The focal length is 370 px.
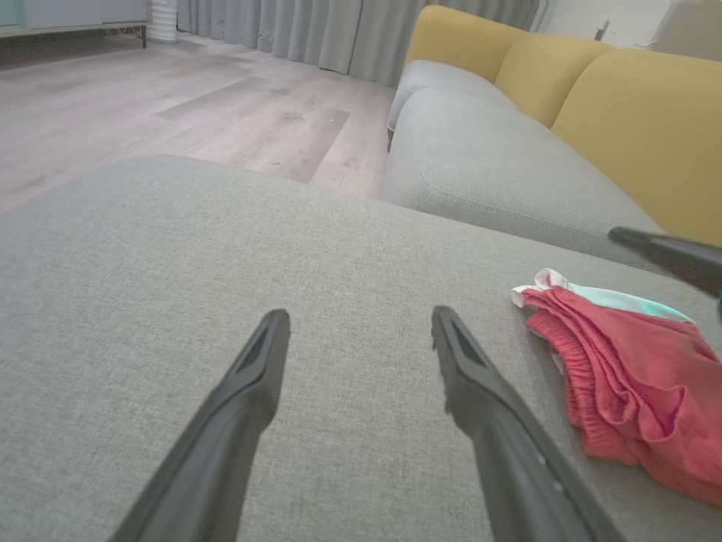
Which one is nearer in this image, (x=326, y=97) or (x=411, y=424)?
(x=411, y=424)

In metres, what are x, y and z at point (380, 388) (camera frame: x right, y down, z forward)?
(0.011, 0.070, 0.217)

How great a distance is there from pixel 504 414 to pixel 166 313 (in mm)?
221

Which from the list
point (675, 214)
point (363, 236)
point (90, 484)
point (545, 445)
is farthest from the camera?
point (675, 214)

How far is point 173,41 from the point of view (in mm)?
2881

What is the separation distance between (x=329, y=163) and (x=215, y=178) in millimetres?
1184

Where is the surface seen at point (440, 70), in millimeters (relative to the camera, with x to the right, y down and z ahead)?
(457, -1155, 2153)

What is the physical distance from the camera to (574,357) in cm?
21.8

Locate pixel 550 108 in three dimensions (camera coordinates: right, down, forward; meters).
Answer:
(0.799, -0.686, 1.560)

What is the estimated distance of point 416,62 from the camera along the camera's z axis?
2.351m

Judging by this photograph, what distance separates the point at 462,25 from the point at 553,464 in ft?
9.621

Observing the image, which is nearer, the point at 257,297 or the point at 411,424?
the point at 411,424

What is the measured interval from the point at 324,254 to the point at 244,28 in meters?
3.845

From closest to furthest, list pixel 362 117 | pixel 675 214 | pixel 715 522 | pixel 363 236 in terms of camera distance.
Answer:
pixel 715 522 → pixel 363 236 → pixel 675 214 → pixel 362 117

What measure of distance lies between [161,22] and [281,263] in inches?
130.87

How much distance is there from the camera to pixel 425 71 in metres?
1.984

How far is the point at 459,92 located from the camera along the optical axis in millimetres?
1512

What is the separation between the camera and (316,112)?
2.147m

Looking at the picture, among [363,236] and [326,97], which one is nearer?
[363,236]

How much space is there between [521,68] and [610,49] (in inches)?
28.90

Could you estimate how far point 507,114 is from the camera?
126.5 centimetres

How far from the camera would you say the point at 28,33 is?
164.0cm

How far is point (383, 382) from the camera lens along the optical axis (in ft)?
0.723
